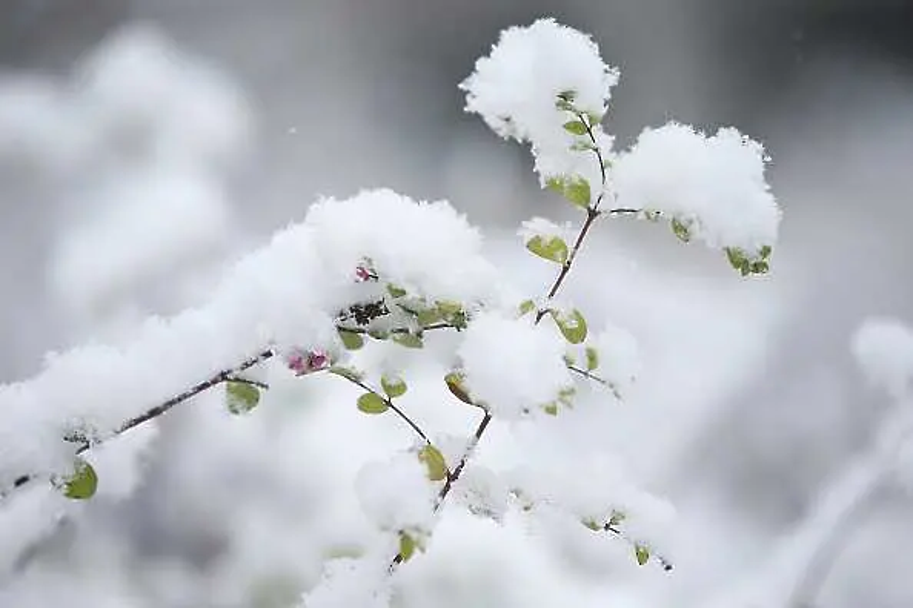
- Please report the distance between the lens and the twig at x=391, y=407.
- 22.2 inches
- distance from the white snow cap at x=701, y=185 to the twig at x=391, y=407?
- 6.2 inches
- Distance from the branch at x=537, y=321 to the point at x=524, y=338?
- 1.3 inches
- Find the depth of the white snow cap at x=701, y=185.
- 21.8 inches
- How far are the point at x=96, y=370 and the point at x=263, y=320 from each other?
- 3.0 inches
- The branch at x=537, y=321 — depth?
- 22.3 inches
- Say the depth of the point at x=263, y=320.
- 22.5 inches
